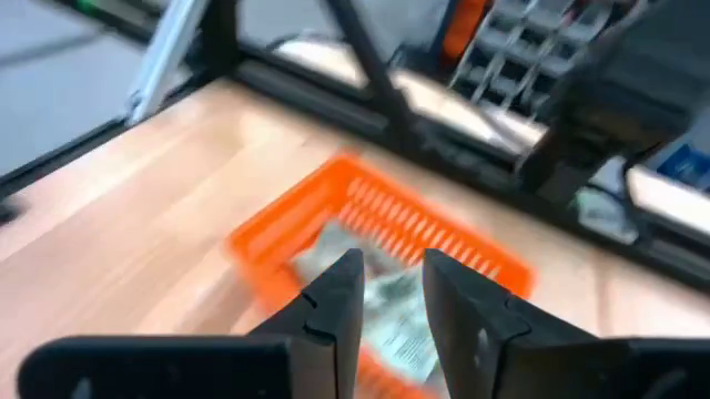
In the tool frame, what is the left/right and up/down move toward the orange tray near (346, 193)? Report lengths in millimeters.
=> 19 left, 28 down
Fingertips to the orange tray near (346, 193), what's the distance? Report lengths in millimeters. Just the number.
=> 152
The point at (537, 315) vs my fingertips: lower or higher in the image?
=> lower
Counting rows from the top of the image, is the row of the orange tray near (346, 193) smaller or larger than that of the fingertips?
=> smaller
